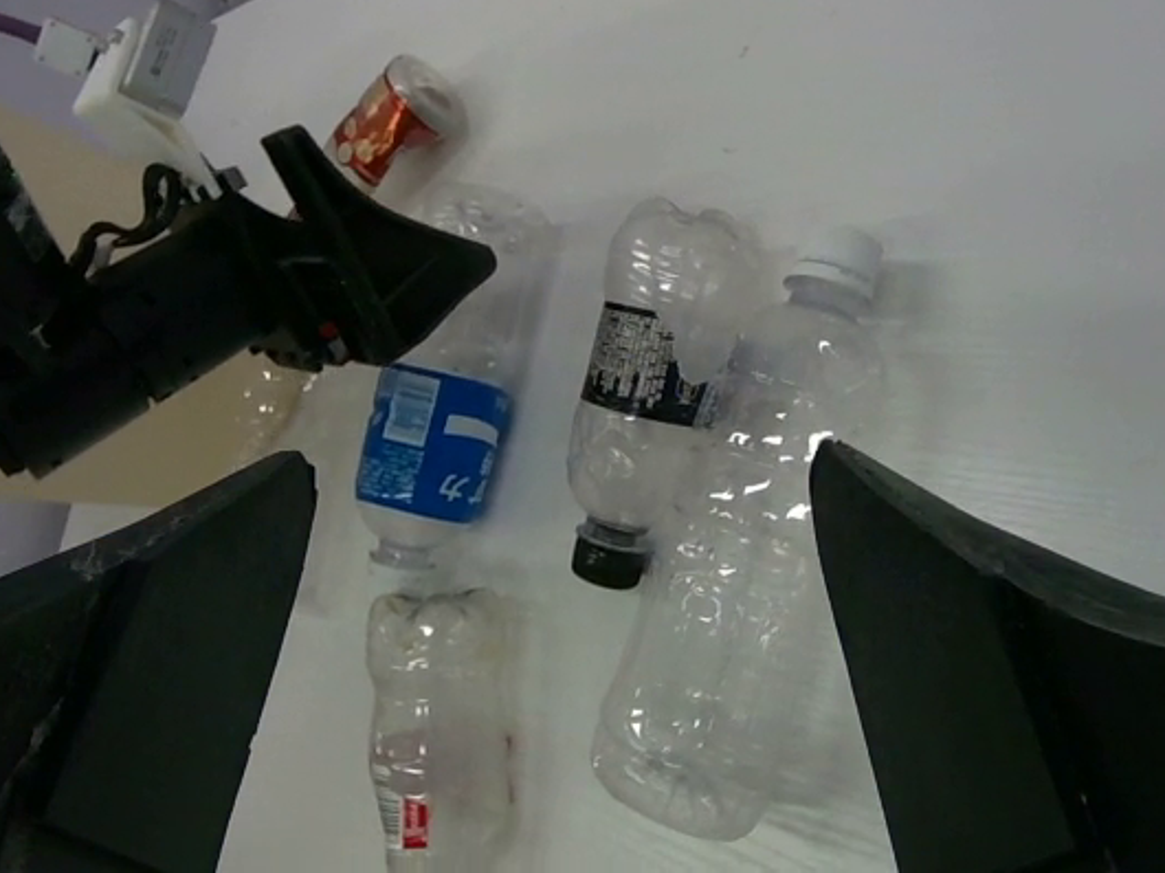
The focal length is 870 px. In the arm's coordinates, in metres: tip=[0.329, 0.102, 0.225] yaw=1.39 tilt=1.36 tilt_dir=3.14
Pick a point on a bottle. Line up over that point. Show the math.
Bottle: pixel (702, 709)
Where the gripper would land: (951, 594)
Error right in the image ≈ -0.087 m
Error up in the image ≈ -0.034 m
Image right, in the arm's axes = (cos(yaw), sin(yaw)) = (cos(1.39), sin(1.39)) = (0.180, 0.984)
Image up, in the arm's axes = (-sin(yaw), cos(yaw)) = (-0.984, 0.180)
Move = error right · image right + error up · image up = -0.087 · (0.180, 0.984) + (-0.034) · (-0.984, 0.180) = (0.018, -0.092) m
Target = tip + move = (0.329, 0.102) + (0.018, -0.092) = (0.347, 0.010) m
Distance to move = √(0.018² + (-0.092)²) = 0.094 m
Already lined up (within 0.02 m)? 0.094 ≥ 0.02, so no
